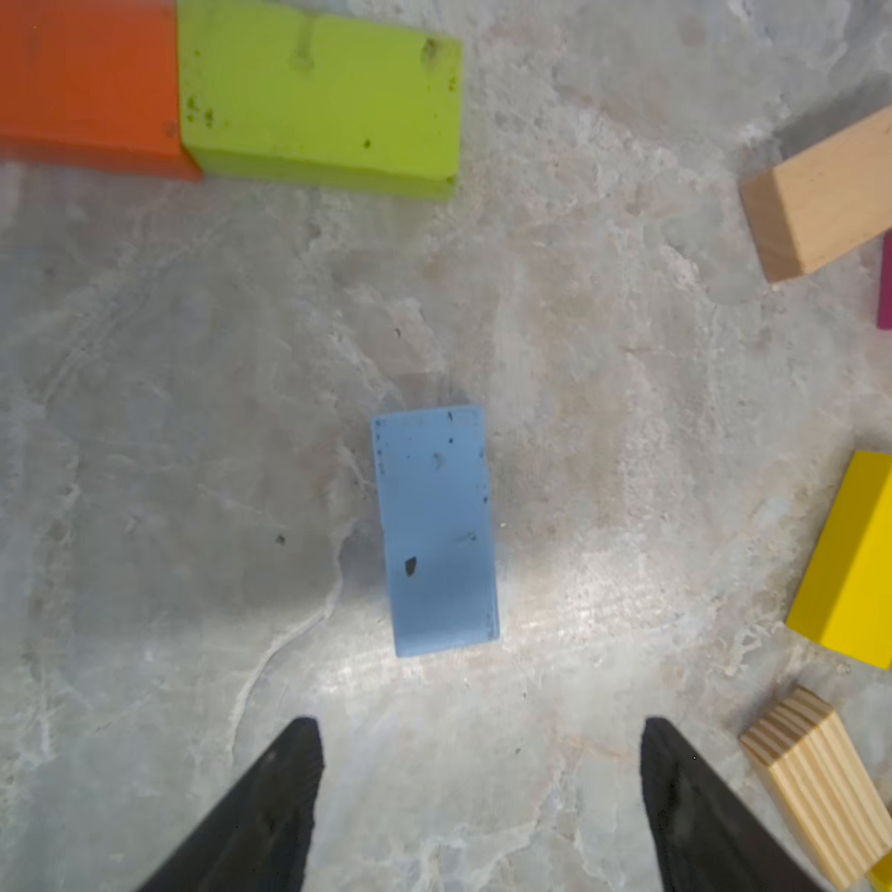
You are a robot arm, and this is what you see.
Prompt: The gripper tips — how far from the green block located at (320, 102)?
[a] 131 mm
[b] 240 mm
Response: [a] 131 mm

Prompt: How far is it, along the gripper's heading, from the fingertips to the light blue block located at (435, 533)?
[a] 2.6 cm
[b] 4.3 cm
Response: [b] 4.3 cm

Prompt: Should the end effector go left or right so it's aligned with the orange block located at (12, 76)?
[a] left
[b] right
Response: [a] left

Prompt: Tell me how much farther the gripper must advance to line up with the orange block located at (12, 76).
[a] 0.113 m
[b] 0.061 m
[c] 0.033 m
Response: [b] 0.061 m

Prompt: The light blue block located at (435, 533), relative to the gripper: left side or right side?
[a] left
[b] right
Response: [a] left

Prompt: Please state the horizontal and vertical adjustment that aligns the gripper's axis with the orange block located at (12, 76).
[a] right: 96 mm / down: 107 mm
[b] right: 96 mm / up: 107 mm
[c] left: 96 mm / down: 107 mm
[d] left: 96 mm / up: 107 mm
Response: [d] left: 96 mm / up: 107 mm

